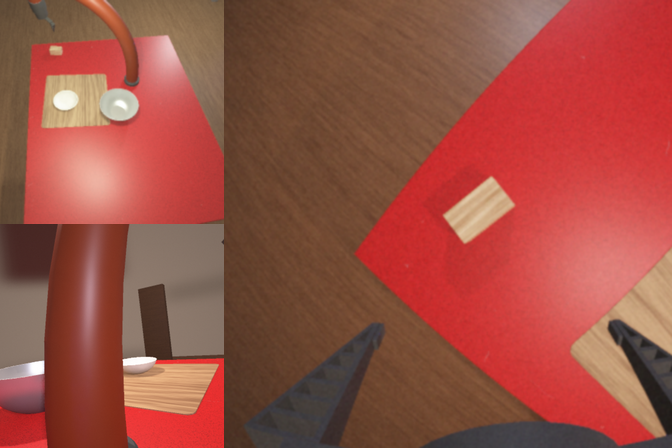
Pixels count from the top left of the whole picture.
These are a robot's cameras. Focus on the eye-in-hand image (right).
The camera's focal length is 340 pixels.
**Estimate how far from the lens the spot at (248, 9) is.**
1.372 m

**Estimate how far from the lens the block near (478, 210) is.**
0.356 m

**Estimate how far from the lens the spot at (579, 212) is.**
0.362 m

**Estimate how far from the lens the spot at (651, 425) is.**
0.338 m

